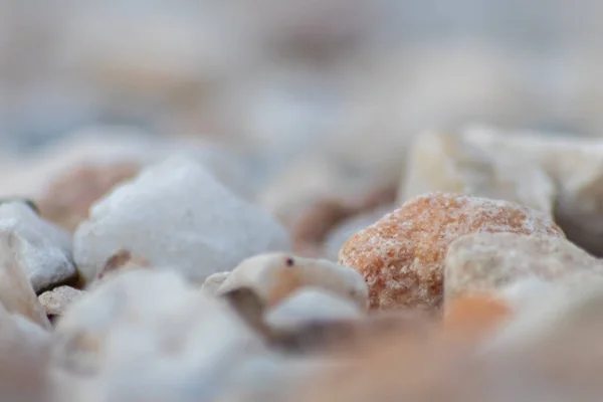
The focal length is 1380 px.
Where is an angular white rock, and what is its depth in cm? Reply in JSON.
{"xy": [177, 223], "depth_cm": 16.9}
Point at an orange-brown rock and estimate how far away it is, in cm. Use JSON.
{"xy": [427, 243], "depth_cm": 14.8}
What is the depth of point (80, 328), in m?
0.119
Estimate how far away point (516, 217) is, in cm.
15.2
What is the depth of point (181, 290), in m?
0.118
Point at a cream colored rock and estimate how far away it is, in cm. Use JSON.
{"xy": [472, 174], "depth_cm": 19.0}
